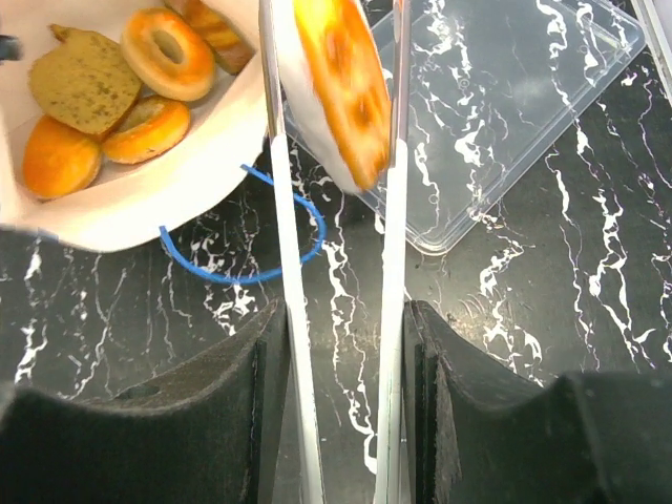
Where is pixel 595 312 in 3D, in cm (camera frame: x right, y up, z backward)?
(25.4, -5.9, -42.3)

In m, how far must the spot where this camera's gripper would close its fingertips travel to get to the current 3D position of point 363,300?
0.31

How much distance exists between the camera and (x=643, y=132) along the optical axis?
472 millimetres

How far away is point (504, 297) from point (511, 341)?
0.04m

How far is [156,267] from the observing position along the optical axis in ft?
1.61

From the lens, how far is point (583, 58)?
0.51 meters

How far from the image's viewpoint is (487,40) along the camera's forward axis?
531 millimetres

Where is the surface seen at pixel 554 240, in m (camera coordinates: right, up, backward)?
(0.225, 0.011, -0.449)

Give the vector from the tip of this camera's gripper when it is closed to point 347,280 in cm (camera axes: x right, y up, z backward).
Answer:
(0.8, -1.1, -31.4)

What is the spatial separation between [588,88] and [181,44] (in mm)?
443

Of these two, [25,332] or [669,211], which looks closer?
[669,211]

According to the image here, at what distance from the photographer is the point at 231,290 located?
0.47m

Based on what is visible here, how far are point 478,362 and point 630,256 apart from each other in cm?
44.4

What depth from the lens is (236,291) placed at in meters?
0.47

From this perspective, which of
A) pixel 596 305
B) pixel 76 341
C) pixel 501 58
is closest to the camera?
pixel 596 305

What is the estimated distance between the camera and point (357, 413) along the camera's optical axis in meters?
0.42

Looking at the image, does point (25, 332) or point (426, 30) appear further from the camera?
point (426, 30)

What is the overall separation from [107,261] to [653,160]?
1.949ft

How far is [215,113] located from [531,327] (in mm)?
388

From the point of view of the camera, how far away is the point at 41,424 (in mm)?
35

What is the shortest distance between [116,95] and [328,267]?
0.842 ft

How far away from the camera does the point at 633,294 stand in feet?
1.39

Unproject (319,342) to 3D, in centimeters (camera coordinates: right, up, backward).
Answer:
(-0.3, -2.1, -10.3)

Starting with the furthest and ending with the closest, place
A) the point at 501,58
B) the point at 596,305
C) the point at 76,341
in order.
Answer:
the point at 501,58, the point at 76,341, the point at 596,305

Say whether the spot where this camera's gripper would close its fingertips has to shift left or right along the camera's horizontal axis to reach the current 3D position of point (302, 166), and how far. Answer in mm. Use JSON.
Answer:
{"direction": "left", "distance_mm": 40}

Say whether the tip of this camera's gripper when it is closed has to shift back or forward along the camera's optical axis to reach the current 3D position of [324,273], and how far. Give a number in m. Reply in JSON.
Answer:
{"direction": "forward", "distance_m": 0.319}
